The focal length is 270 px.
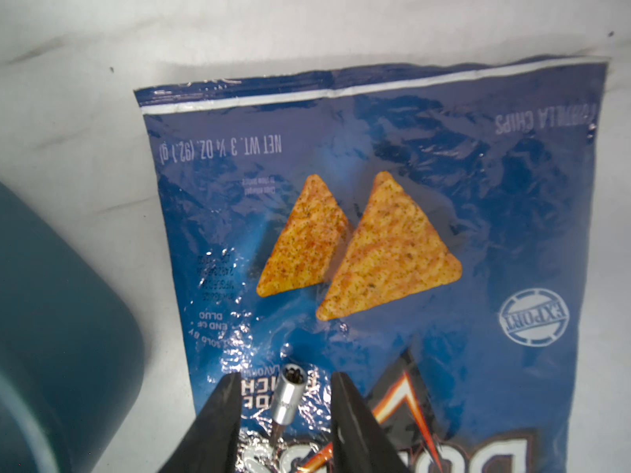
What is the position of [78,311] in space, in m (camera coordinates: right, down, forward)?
(-0.094, 0.028, 0.095)

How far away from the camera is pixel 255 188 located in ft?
0.336

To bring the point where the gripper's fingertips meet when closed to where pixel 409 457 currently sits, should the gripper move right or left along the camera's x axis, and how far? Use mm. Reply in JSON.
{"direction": "right", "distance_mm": 50}

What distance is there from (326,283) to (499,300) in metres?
0.071

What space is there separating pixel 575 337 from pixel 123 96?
213 mm

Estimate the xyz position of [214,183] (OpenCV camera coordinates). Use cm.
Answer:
(-4.0, -2.0, 10.1)

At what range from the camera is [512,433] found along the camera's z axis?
12.2 cm

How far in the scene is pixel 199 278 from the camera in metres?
0.106

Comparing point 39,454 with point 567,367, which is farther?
point 567,367

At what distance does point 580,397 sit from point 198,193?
197mm

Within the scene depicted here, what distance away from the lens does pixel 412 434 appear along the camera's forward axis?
0.388ft

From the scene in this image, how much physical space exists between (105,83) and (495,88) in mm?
158

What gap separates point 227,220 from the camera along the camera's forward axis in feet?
0.337

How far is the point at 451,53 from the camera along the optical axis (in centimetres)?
11.2

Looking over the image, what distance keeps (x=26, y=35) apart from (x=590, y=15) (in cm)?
23.0

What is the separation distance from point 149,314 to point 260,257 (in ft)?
0.227

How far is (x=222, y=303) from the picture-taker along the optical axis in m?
0.107

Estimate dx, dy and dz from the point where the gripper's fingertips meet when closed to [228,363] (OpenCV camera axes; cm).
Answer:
(-2.7, 0.0, 1.6)

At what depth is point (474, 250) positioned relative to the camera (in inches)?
4.46

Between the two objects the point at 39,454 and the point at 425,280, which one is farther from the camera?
the point at 425,280

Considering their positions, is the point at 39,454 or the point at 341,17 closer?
the point at 39,454

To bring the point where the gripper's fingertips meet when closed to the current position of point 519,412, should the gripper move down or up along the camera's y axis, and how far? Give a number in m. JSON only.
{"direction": "down", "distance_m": 0.019}

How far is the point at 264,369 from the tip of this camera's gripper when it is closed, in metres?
0.020

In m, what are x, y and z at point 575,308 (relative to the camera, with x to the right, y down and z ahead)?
(0.104, 0.027, 0.119)

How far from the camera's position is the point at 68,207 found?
113 mm
